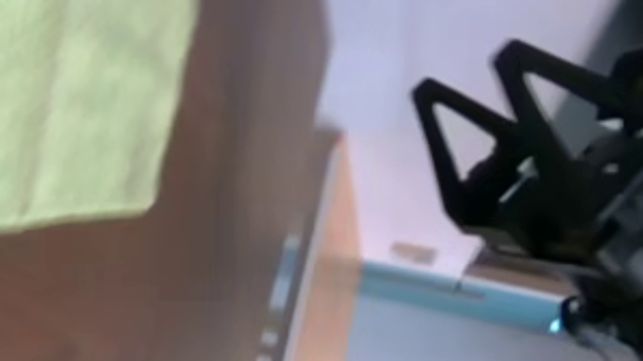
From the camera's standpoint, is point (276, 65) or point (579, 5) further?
point (579, 5)

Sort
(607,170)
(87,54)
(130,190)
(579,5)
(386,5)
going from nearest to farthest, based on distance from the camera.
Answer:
(607,170), (87,54), (130,190), (579,5), (386,5)

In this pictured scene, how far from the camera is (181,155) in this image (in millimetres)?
532

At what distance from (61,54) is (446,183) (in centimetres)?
21.5

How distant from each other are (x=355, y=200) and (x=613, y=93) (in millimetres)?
1617

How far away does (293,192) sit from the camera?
1.056 m

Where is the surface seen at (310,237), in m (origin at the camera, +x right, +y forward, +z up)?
(-0.025, 1.347, -0.109)

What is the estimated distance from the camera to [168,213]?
1.736 feet

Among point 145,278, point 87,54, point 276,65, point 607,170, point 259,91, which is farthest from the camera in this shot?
point 276,65

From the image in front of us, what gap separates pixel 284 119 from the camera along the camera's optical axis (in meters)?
0.891

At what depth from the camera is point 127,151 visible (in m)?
0.434

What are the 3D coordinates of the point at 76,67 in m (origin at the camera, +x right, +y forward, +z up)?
(-0.127, 0.350, 0.059)

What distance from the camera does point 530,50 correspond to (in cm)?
29.9

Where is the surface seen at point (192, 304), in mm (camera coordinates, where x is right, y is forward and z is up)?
(-121, 643, -115)

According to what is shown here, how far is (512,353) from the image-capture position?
347.6 cm

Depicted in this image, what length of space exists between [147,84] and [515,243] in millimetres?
243

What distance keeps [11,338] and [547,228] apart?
0.868 ft

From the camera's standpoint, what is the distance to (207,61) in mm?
553

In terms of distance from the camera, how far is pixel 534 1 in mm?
929

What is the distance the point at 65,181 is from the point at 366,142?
3.829 ft

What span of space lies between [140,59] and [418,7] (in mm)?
630

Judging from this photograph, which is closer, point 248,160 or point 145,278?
point 145,278
